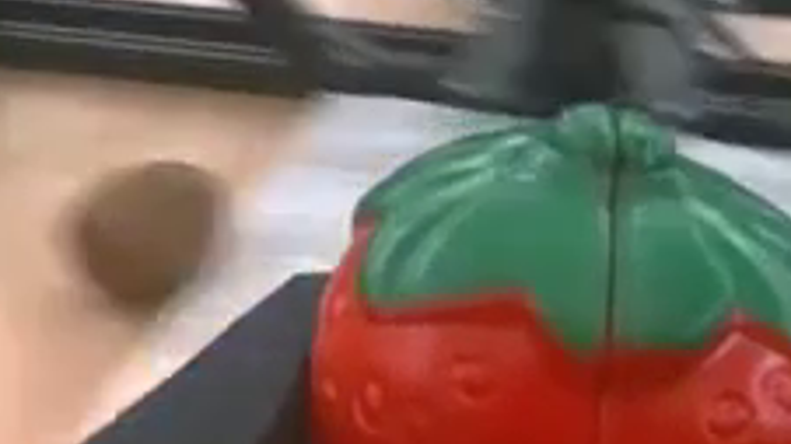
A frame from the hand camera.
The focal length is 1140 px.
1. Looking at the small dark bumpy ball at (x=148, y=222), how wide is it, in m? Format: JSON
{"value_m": 0.051}
